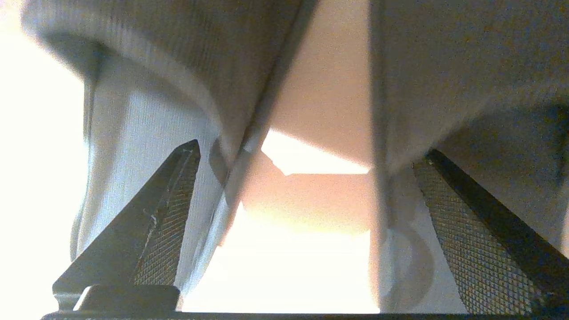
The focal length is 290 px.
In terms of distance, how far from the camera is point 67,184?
0.240 meters

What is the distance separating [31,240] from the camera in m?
0.250

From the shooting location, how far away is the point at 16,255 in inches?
9.97

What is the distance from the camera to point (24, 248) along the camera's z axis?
25.2 cm

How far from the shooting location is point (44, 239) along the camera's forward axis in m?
0.249

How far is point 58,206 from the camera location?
0.244 m

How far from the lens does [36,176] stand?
24.2 centimetres

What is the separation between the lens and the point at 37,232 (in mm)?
249

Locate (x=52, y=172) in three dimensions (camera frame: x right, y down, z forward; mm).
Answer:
(-197, 10, 240)

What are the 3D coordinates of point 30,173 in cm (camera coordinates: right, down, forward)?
(-21.8, 1.1, 24.2)

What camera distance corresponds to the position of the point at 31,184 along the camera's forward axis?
0.799 feet
